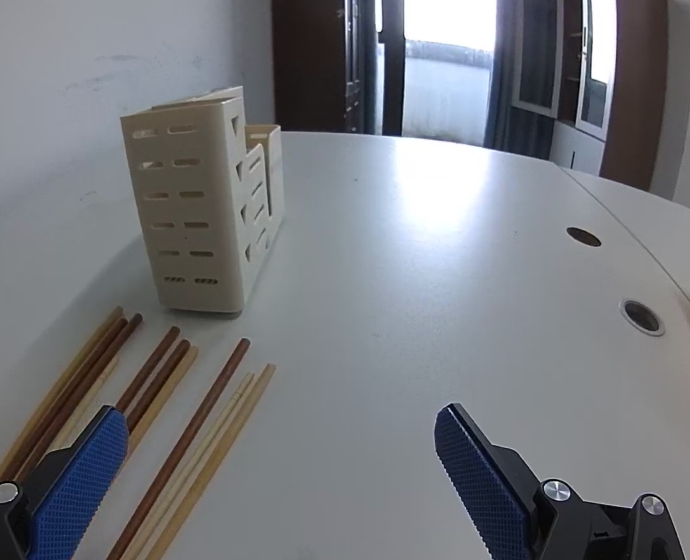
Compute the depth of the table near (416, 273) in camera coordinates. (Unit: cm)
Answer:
The table near (416, 273) lies at roughly 33.6 cm from the camera.
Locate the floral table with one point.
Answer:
I don't see any floral table in this image.
